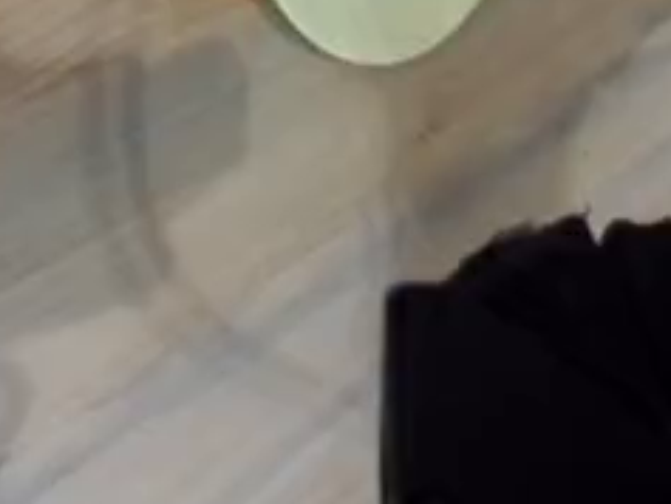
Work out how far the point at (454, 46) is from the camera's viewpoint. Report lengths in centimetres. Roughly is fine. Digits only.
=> 38
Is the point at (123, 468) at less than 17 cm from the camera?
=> no
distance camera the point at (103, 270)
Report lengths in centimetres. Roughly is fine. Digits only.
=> 31
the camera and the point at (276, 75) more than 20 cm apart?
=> yes
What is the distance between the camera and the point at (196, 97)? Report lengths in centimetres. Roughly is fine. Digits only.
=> 31
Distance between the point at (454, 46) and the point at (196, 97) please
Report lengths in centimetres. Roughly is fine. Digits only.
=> 11
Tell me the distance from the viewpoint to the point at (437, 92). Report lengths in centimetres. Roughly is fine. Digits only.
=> 38
